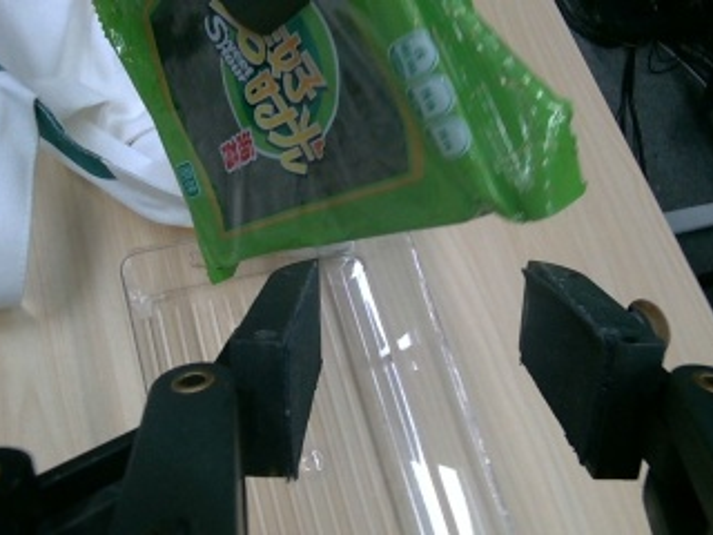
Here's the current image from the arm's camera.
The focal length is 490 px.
distance from camera to the surface at x=230, y=402? Tell me briefly.
Answer: 2.6 in, roughly.
Depth reading at the packet at x=321, y=110? Tell me briefly.
Answer: 5.3 in.
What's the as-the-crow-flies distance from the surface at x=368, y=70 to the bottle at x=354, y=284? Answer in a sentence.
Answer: I'd need a view that shows the bottle, and this one doesn't.
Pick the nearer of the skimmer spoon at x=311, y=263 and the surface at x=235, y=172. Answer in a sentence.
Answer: I'd need a view that shows the skimmer spoon, and this one doesn't.
Who is nearer to the camera, the surface at x=676, y=65 or the surface at x=422, y=199? Tell me briefly.
Answer: The surface at x=422, y=199, by the look of it.
